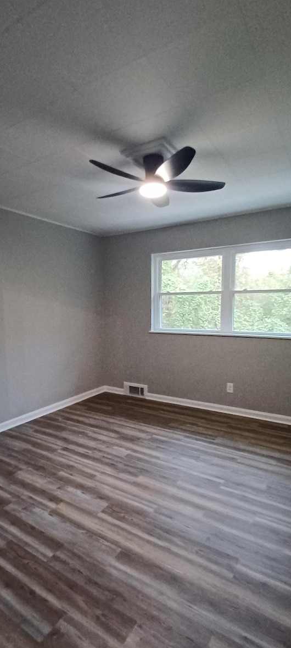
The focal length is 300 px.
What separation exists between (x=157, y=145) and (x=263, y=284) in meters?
2.19

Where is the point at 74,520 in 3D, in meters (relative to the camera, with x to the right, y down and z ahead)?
(-0.48, 1.32, 1.91)

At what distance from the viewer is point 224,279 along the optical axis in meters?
3.95

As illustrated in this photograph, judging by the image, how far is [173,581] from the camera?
4.83ft

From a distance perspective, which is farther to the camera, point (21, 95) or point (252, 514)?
point (252, 514)

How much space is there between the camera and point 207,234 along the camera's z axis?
3.99 metres

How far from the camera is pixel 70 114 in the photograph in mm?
1818

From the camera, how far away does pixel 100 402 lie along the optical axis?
173 inches

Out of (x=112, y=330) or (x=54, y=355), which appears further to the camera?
(x=112, y=330)

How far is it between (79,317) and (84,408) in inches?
51.9

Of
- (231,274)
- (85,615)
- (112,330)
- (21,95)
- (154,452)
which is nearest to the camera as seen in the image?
(85,615)

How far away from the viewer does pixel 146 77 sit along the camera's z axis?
155 centimetres

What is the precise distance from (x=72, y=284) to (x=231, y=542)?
358 centimetres

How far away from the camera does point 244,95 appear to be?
1.67m

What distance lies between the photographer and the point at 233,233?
3813mm

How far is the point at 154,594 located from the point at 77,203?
3.33 meters

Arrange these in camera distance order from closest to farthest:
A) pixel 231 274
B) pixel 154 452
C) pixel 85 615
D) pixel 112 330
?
pixel 85 615, pixel 154 452, pixel 231 274, pixel 112 330

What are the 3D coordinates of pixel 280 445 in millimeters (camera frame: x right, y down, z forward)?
(1377, 1246, 2972)

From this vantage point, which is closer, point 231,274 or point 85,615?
point 85,615

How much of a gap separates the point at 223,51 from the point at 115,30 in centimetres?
47

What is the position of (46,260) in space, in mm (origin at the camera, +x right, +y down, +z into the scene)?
(-1269, -790, 3956)

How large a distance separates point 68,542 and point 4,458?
131cm

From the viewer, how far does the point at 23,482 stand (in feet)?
7.70
